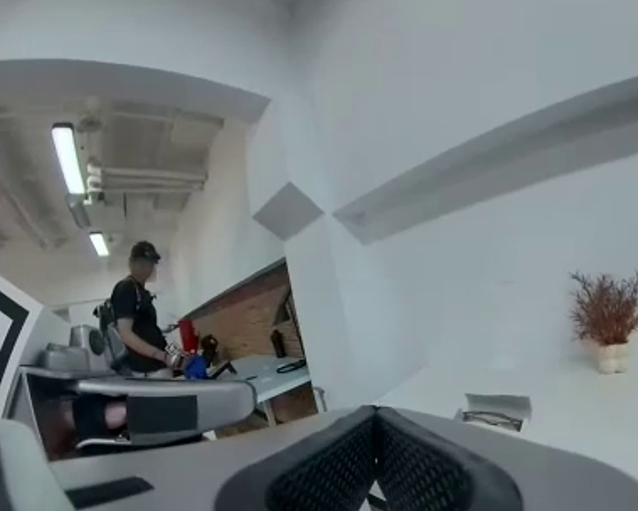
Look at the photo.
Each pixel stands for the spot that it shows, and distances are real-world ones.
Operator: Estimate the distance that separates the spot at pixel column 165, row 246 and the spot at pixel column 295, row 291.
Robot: Roughly 4.92 m.
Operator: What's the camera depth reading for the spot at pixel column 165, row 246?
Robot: Roughly 5.16 m.
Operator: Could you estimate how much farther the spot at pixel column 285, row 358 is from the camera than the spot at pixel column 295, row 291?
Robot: Roughly 0.44 m.
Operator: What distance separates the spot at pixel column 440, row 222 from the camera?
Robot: Roughly 0.85 m.
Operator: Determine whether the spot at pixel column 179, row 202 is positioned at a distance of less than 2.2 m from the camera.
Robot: No.
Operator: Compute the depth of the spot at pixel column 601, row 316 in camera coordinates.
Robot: Roughly 0.37 m.
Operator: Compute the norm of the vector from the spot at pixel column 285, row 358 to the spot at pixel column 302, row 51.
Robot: Roughly 1.95 m.
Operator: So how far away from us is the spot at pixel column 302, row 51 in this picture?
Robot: Roughly 1.30 m.
